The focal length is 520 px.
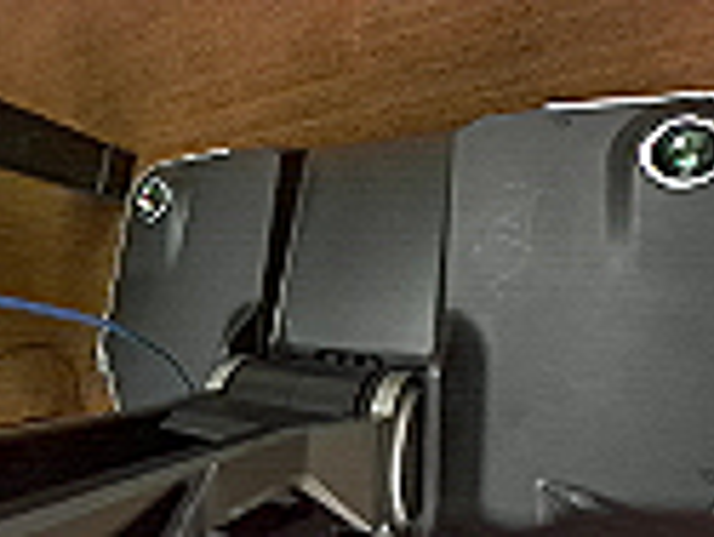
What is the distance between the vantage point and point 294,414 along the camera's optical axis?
354mm

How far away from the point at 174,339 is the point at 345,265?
8.52 inches

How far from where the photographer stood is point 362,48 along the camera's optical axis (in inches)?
26.56

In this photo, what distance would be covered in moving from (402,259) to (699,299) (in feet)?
0.80

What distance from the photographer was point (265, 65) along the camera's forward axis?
0.74 metres

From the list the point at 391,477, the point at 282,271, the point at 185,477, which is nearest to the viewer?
the point at 185,477

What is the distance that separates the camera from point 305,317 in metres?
0.55

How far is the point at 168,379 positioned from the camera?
1.862 feet

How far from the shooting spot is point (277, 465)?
277 mm

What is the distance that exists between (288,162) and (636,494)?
1.463ft

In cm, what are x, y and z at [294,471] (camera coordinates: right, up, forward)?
(-3.6, -11.6, 29.1)

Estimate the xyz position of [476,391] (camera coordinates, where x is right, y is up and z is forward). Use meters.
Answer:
(0.096, -0.100, 0.429)

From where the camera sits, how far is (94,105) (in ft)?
2.98

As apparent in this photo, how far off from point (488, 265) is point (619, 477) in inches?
7.24

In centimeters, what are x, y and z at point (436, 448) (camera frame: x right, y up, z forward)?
(6.1, -14.0, 40.6)

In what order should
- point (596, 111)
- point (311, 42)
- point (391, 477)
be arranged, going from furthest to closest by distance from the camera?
1. point (311, 42)
2. point (596, 111)
3. point (391, 477)

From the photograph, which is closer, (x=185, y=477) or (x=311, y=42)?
(x=185, y=477)

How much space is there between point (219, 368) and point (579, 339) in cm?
30.1

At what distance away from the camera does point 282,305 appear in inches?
22.10

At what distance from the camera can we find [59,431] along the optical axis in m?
0.25

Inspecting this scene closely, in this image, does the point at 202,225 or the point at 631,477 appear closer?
the point at 631,477

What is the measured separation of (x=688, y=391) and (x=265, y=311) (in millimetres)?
372

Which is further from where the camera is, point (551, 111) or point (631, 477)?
point (551, 111)
